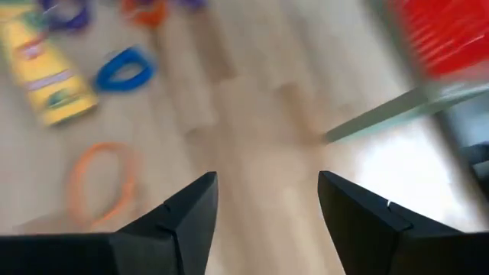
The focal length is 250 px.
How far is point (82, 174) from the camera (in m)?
0.206
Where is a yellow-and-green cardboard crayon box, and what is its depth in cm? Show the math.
Position in the image: (62, 96)
Edge pixels: (13, 76), (55, 47)
Span in pixels = sqrt((55 - 13)^2 + (76 - 47)^2) = 51 px
Physical span: about 4.4 cm
Depth = focal length * physical span / span in pixels = 250 * 4.4 / 51 = 21.6 cm
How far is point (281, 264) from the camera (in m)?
0.242
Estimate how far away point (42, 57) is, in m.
0.205
